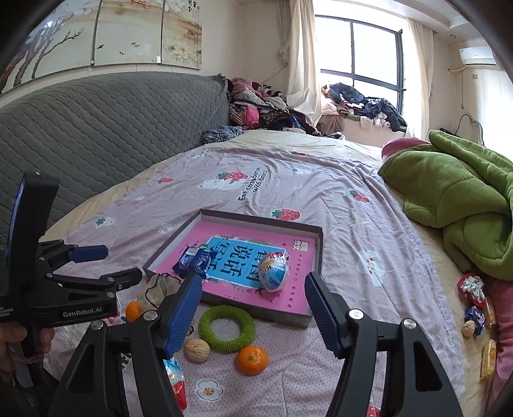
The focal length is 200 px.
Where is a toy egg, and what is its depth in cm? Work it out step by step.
Location: (273, 268)
Edges: (258, 272), (289, 271)
Apparent span = sqrt((289 - 258)**2 + (272 - 271)**2) = 31 px
Actual span ~ 4.8 cm
Depth = focal length * actual span / apparent span = 200 * 4.8 / 31 = 31.0 cm
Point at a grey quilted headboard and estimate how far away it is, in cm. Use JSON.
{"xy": [132, 136], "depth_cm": 78.7}
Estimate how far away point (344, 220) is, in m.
0.48
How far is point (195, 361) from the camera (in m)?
0.20
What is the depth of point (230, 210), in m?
0.54
